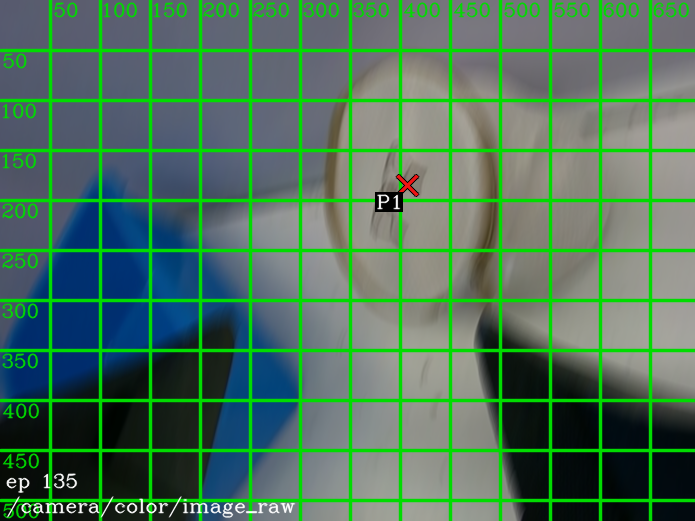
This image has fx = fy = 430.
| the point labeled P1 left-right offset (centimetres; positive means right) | 3.3 |
